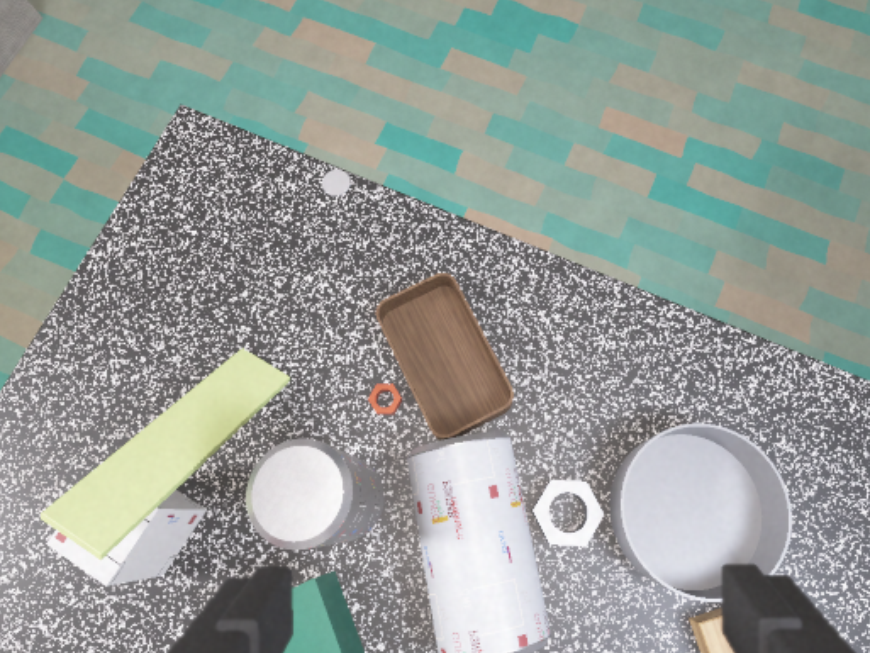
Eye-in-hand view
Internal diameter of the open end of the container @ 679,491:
97 mm
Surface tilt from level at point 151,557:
90 deg
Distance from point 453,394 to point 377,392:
52 mm
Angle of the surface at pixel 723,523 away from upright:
90 deg
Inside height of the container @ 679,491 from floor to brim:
45 mm
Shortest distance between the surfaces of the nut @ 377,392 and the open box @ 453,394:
8 mm
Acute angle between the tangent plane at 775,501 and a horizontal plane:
89 deg
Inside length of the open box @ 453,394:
98 mm
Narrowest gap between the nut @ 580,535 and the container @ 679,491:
6 mm
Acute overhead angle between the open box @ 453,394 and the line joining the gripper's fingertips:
63 deg
